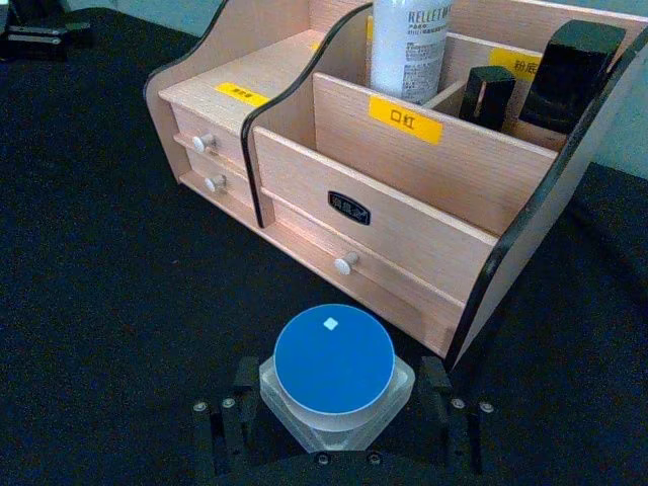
What is the true 3D distance from point <634, 320> to point <590, 257> in cm? Tell me briefly.

About 5.0 centimeters apart.

For this image, determine the depth of point <620, 91>. In cm, please. Tell me briefly.

Somewhere near 20.5 centimeters.

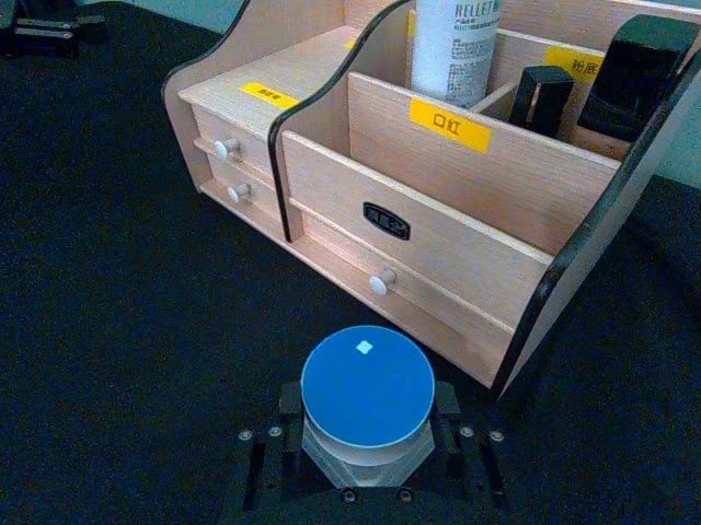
What is the true 3D distance from point <318, 129> to point <71, 498> in cm? Tell me briefly.

About 23.0 centimeters apart.

For this image, determine the depth of point <385, 506>. In cm, please. Tell me briefly.

Somewhere near 9.9 centimeters.

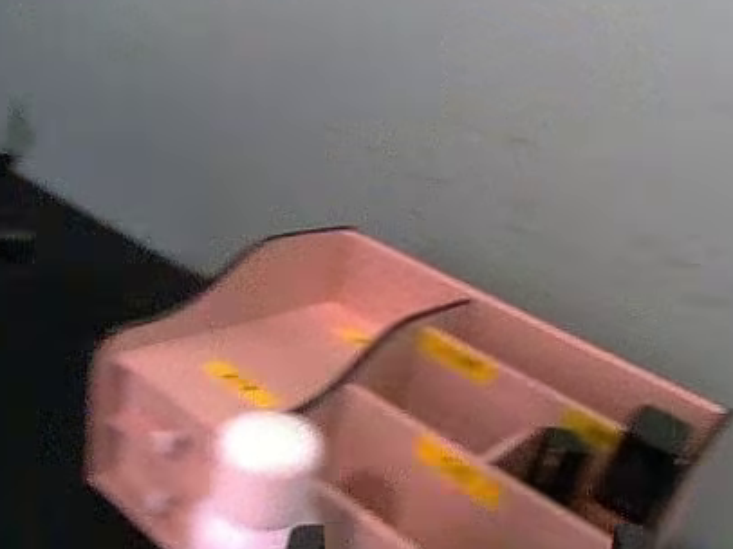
What is the true 3D distance from point <726, 394> to point <260, 112> in cm? Tell me briefly.

About 43.7 centimeters apart.

For this image, determine the depth of point <726, 394>. In cm, please. Tell me briefly.

Somewhere near 43.2 centimeters.

